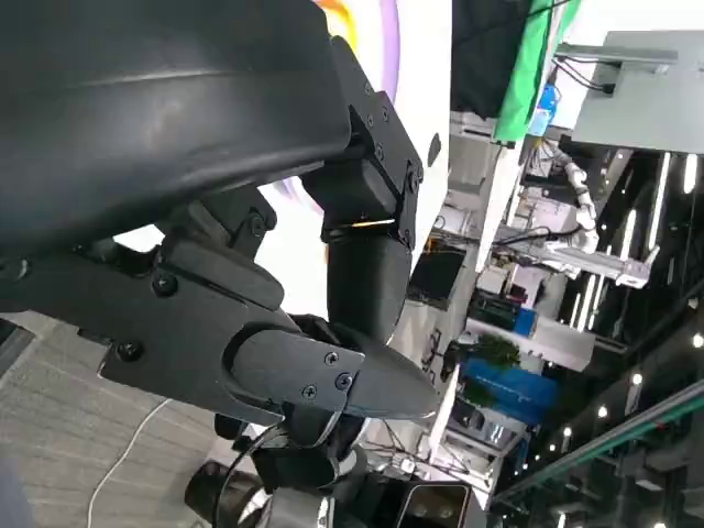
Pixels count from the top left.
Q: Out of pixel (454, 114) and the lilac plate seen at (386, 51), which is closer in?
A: lilac plate seen at (386, 51)
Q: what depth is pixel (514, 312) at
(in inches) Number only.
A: 204
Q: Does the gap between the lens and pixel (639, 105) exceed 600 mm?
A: Yep
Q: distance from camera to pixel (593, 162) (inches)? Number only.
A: 98
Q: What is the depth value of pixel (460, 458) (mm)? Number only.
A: 5043
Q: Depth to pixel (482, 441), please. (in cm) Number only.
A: 508
